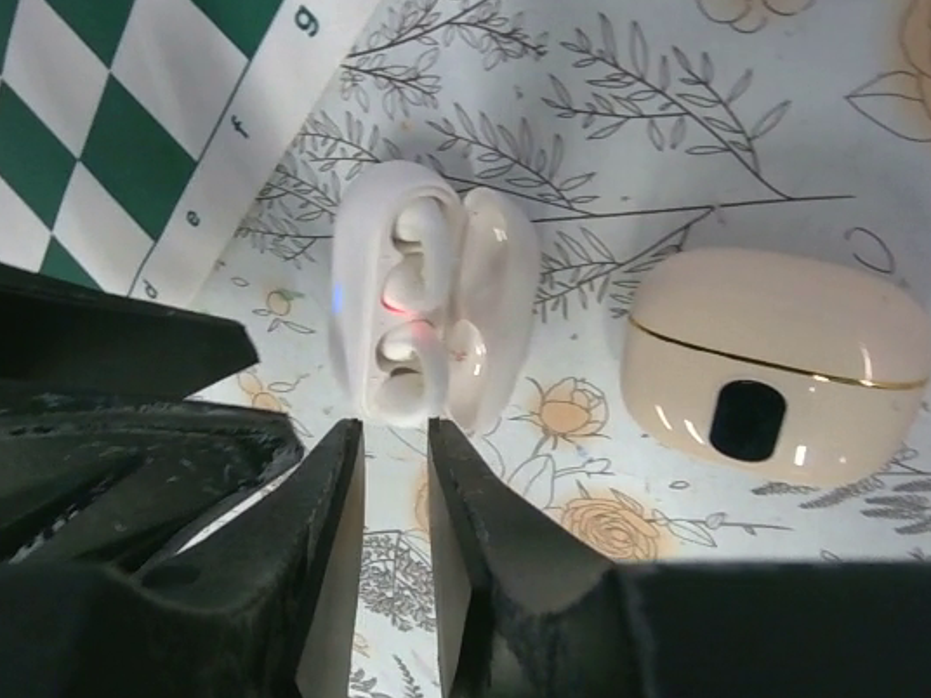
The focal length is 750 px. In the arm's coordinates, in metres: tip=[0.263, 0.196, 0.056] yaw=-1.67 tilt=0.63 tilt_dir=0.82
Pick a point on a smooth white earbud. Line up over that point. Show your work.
Smooth white earbud: at (419, 280)
Going straight down, the gripper lands at: (463, 366)
Error right in the image ~ -0.010 m
Error up in the image ~ 0.021 m
Image right, in the arm's axes = (cos(yaw), sin(yaw)) = (cos(-1.67), sin(-1.67)) = (-0.099, -0.995)
Image up, in the arm's axes = (-sin(yaw), cos(yaw)) = (0.995, -0.099)
Move = error right * image right + error up * image up = -0.010 * (-0.099, -0.995) + 0.021 * (0.995, -0.099) = (0.022, 0.008) m
Goal = tip + move = (0.263, 0.196) + (0.022, 0.008) = (0.285, 0.204) m
Distance to move = sqrt(0.022**2 + 0.008**2) = 0.023 m
Lined up to begin with (within 0.02 m)? 0.023 >= 0.02, so no
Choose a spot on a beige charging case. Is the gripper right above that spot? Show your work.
Beige charging case: at (782, 346)
Going straight down, the gripper lands at: (463, 366)
Error right in the image ~ 0.063 m
Error up in the image ~ 0.023 m
Image right, in the arm's axes = (cos(yaw), sin(yaw)) = (cos(-1.67), sin(-1.67)) = (-0.099, -0.995)
Image up, in the arm's axes = (-sin(yaw), cos(yaw)) = (0.995, -0.099)
Move = error right * image right + error up * image up = 0.063 * (-0.099, -0.995) + 0.023 * (0.995, -0.099) = (0.017, -0.065) m
Goal = tip + move = (0.263, 0.196) + (0.017, -0.065) = (0.280, 0.131) m
Distance to move = sqrt(0.017**2 + (-0.065)**2) = 0.067 m
Lined up (within 0.02 m)? 0.067 >= 0.02, so no
